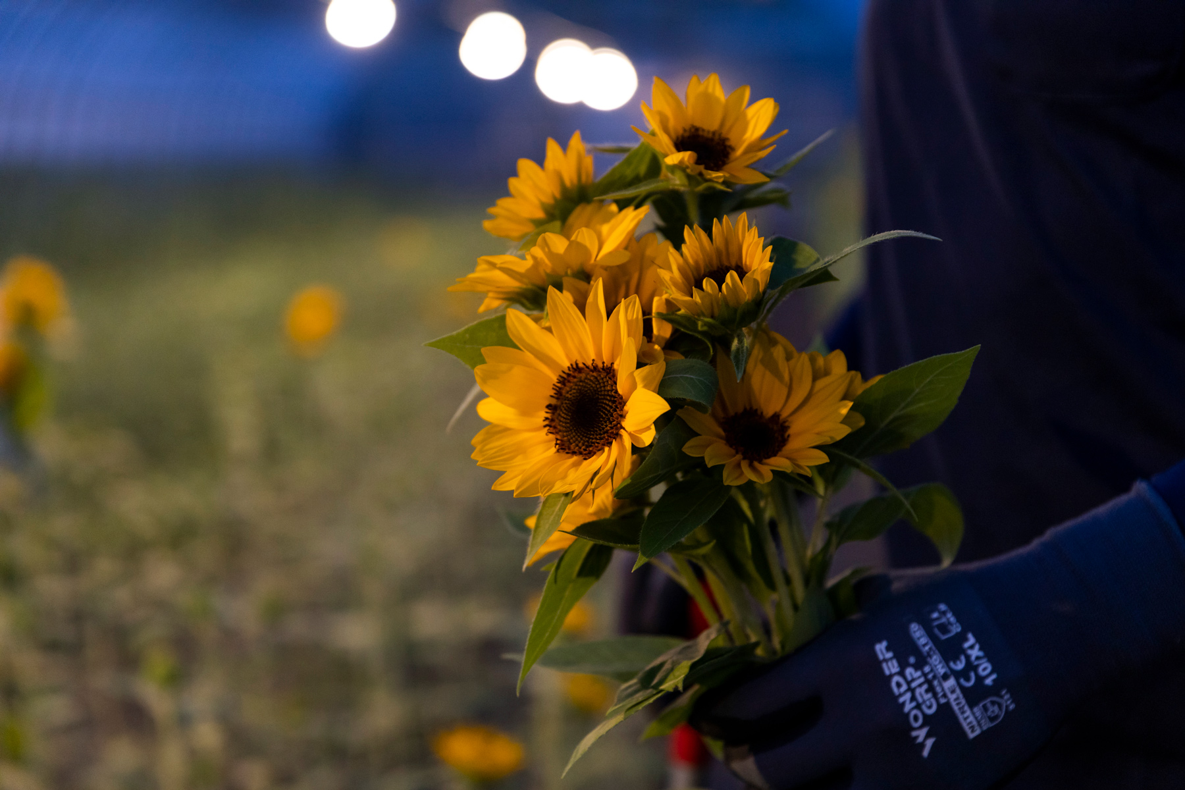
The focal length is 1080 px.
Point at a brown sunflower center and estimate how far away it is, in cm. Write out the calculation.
Position in the image: (586, 409)
Edges: (576, 453), (595, 363)
Apparent size = sqrt((595 - 576)**2 + (453 - 363)**2) = 92 px
Real size ~ 4.8 cm
Depth = focal length * real size / apparent size = 1080 * 4.8 / 92 = 56.3 cm
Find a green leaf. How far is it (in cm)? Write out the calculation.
Position in the image: (823, 264)
Edges: (762, 305), (925, 234)
Apparent size = sqrt((925 - 762)**2 + (305 - 234)**2) = 178 px
Real size ~ 9.4 cm
Depth = focal length * real size / apparent size = 1080 * 9.4 / 178 = 57.0 cm
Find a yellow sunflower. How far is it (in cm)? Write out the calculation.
Position in the image: (568, 398)
Edges: (513, 490), (632, 296)
Apparent size = sqrt((632 - 513)**2 + (490 - 296)**2) = 228 px
Real size ~ 11.8 cm
Depth = focal length * real size / apparent size = 1080 * 11.8 / 228 = 55.9 cm
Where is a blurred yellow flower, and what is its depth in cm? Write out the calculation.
Position in the image: (556, 259)
Edges: (449, 289), (648, 209)
Apparent size = sqrt((648 - 449)**2 + (289 - 209)**2) = 214 px
Real size ~ 11.7 cm
Depth = focal length * real size / apparent size = 1080 * 11.7 / 214 = 59.0 cm
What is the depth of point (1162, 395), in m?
0.87
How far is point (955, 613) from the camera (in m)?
0.71
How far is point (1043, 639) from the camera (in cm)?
71.3
